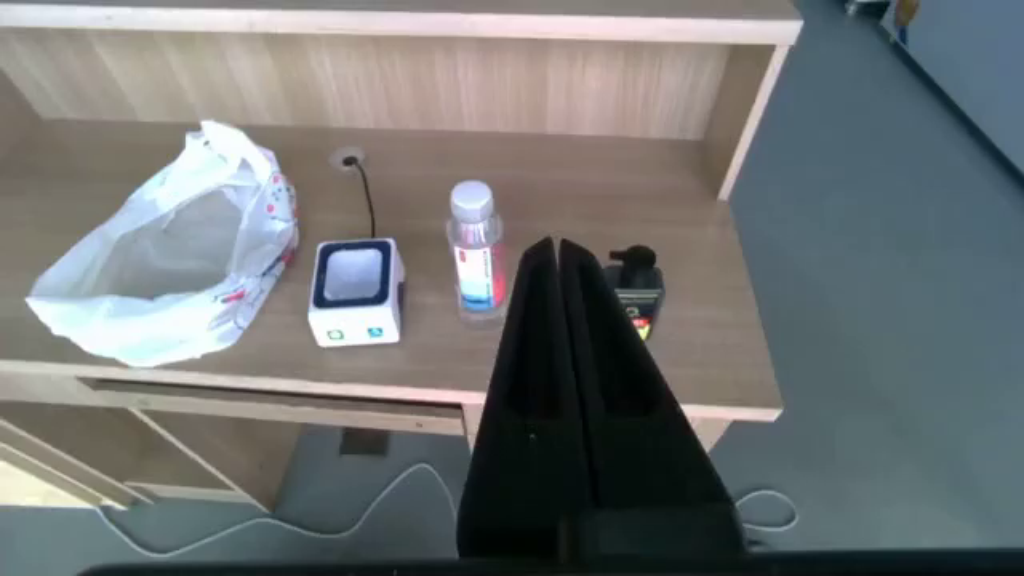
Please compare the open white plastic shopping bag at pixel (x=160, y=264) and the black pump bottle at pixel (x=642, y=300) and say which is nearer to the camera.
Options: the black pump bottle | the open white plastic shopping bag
the black pump bottle
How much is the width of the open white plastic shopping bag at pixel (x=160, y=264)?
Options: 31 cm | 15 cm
31 cm
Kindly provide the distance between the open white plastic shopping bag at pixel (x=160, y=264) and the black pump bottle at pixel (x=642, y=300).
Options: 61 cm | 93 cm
61 cm
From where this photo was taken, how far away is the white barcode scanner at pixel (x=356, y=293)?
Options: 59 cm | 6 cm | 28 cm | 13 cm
59 cm
